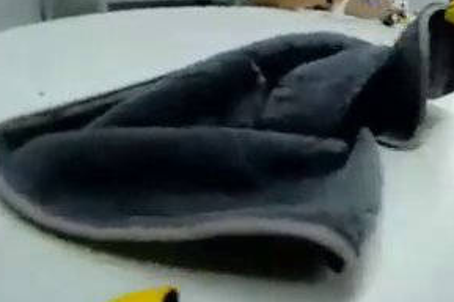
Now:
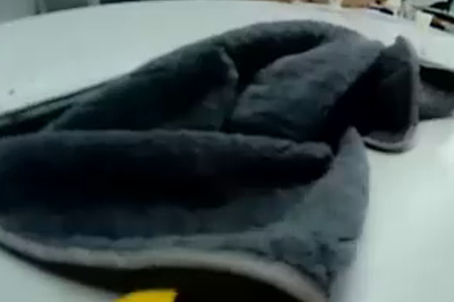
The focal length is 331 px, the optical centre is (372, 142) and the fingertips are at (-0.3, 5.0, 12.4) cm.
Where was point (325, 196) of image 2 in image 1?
[344, 184]
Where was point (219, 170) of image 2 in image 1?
[251, 162]
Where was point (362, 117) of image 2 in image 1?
[374, 116]
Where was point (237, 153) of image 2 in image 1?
[268, 147]
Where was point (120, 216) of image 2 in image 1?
[162, 200]
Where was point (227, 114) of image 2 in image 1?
[256, 113]
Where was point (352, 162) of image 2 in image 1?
[367, 157]
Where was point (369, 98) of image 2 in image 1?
[381, 98]
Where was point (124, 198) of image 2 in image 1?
[165, 186]
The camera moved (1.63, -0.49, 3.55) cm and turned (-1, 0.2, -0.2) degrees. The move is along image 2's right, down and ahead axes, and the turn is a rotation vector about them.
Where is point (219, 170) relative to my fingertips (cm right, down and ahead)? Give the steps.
Same point in image 1: (251, 162)
Lens distortion: too large to triangulate
Depth by eye: about 16.4 cm
Right of the camera: about -8.3 cm
Down from the camera: about 1.5 cm
Offset = (right, down, depth) - fingertips = (-8.3, 1.5, 16.4) - (-0.3, 5.0, 12.4) = (-8.0, -3.5, 4.0) cm
Would closing now pinch that exact spot? no
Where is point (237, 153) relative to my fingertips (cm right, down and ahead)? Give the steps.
Same point in image 1: (268, 147)
Lens distortion: too large to triangulate
Depth by eye: about 17.2 cm
Right of the camera: about -7.4 cm
Down from the camera: about 0.6 cm
Offset = (right, down, depth) - fingertips = (-7.4, 0.6, 17.2) - (-0.3, 5.0, 12.4) = (-7.1, -4.4, 4.8) cm
Would closing now pinch that exact spot? no
